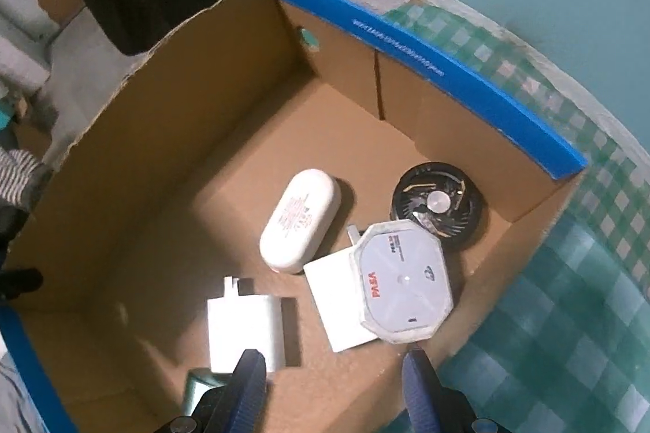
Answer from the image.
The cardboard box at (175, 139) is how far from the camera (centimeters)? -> 23.2 cm.
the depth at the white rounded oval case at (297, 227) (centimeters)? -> 22.4 cm.
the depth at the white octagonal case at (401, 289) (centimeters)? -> 18.7 cm.
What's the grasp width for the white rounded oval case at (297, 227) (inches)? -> 1.5 in.
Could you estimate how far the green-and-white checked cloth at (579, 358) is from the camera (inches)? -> 8.3 in.
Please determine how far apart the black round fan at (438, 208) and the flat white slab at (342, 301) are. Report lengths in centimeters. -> 8.1 cm.
